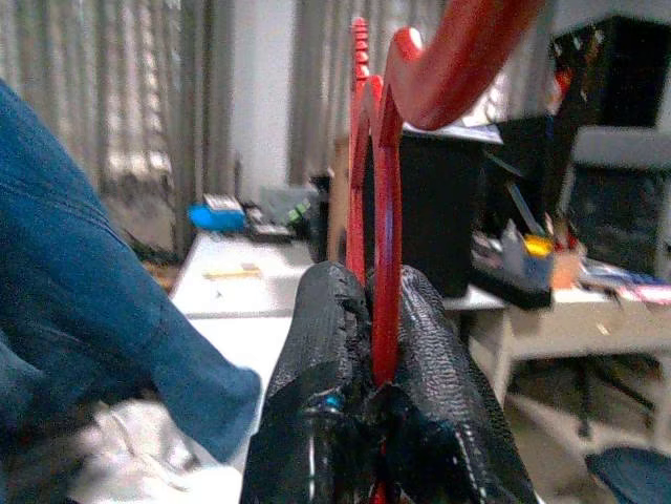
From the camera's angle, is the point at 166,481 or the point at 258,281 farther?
the point at 258,281

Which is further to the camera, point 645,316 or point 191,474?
point 645,316

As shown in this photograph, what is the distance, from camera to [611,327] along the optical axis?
3.254 feet

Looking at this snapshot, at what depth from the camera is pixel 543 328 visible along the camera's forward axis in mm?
956

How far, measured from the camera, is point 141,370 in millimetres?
327

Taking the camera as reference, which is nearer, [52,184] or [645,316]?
[52,184]

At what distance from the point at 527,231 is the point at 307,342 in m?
1.08

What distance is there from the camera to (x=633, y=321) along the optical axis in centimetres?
100.3

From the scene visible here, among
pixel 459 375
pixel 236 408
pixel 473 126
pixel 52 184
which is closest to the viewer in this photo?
pixel 459 375

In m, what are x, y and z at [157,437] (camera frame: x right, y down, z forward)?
(-0.158, 0.167, 0.377)

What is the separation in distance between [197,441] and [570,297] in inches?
36.03

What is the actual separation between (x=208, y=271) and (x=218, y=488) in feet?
2.39

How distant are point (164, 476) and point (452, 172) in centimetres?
73.4

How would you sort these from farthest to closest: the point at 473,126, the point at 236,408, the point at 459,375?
the point at 473,126 > the point at 236,408 > the point at 459,375

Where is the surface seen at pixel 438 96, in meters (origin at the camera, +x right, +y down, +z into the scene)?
(0.012, -0.018, 0.048)

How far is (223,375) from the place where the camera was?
368mm

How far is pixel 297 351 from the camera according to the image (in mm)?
65

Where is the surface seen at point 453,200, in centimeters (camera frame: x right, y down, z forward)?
(24.9, -10.5, 87.7)

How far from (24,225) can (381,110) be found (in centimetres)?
27.2

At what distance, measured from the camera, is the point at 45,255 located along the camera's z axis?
0.26 metres

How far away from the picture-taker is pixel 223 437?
36.0 centimetres

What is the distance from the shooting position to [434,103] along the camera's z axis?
49mm

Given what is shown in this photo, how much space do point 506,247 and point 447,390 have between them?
41.73 inches
